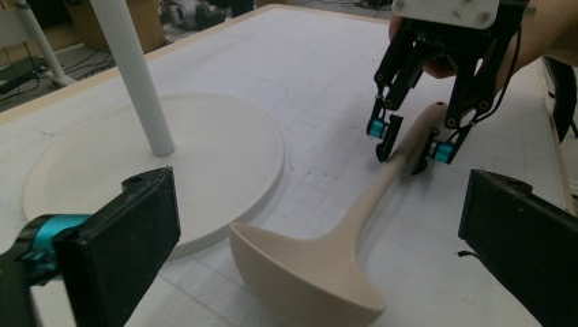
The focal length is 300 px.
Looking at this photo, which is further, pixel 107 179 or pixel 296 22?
pixel 296 22

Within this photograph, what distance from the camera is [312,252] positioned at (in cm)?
17.8

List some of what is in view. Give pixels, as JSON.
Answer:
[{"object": "ladle bowl", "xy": [307, 271]}]

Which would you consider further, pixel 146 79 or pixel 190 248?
pixel 146 79

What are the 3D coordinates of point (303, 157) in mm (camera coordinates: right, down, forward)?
(13, -6, 272)

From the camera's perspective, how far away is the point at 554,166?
26.6 cm

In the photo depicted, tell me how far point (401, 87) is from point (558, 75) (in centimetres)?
36.7

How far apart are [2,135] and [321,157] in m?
0.318

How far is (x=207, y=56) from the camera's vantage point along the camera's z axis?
1.477 ft

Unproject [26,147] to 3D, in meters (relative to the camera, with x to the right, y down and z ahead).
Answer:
(-0.250, -0.015, 0.280)

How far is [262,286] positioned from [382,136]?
17.2 centimetres

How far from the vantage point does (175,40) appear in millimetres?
2191

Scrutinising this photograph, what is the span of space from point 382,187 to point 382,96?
0.078m

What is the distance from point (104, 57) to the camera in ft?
6.723

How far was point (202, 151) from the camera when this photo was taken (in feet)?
0.851

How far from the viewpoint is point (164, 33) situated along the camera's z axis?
219.1 centimetres

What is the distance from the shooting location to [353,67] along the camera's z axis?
0.427 m

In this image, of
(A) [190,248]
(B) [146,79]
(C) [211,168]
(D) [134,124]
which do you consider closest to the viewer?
(A) [190,248]
